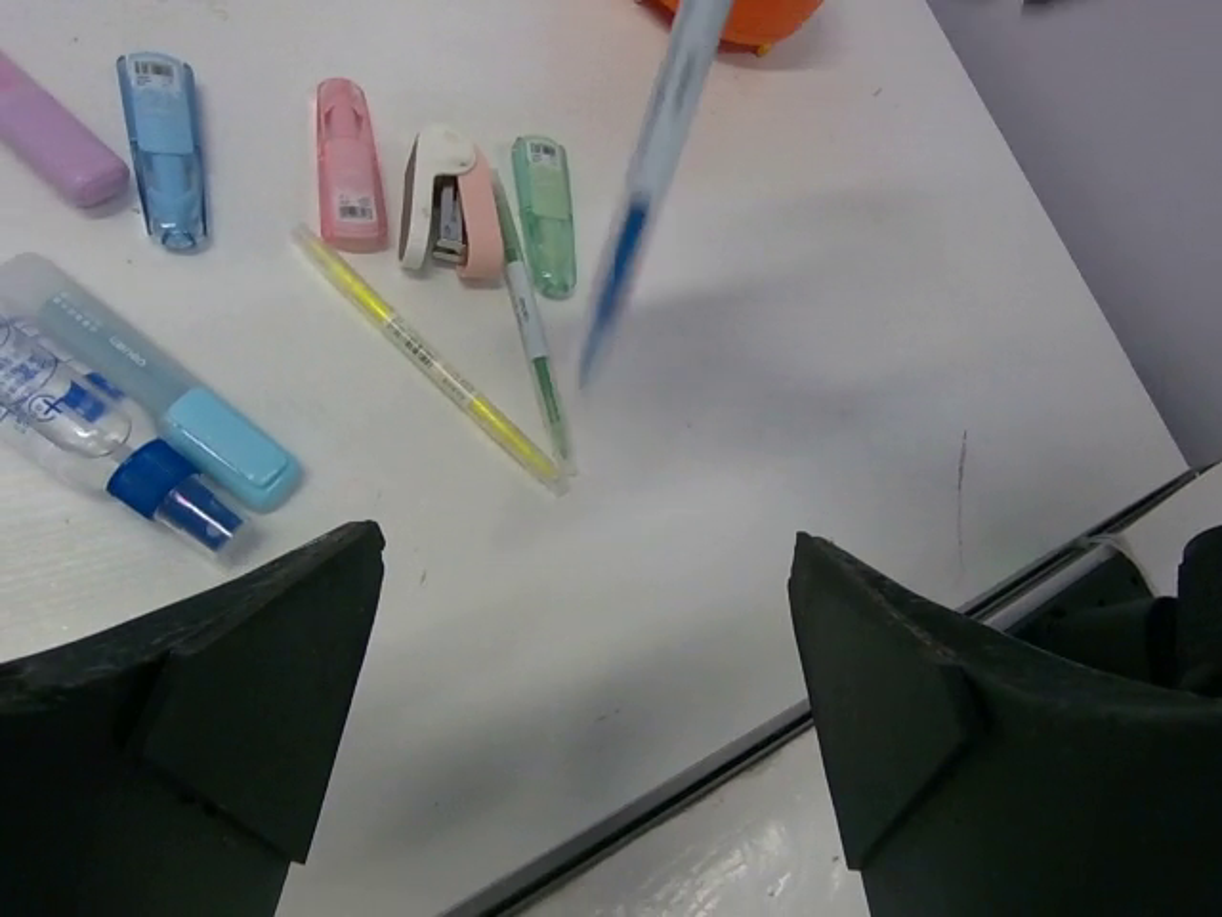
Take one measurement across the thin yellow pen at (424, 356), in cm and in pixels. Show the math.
True size ≈ 15.4 cm
Edge pixels: (293, 231), (564, 489)
Size in pixels = sqrt((564 - 293)^2 + (489 - 231)^2) = 374 px
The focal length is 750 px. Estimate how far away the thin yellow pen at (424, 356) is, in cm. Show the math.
Distance from the camera = focal length * true size / size in pixels = 750 * 15.4 / 374 = 30.9 cm
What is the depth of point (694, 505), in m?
0.345
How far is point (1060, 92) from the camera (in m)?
0.586
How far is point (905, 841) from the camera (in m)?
0.089
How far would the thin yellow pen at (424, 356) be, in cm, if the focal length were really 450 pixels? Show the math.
Distance from the camera = focal length * true size / size in pixels = 450 * 15.4 / 374 = 18.5 cm
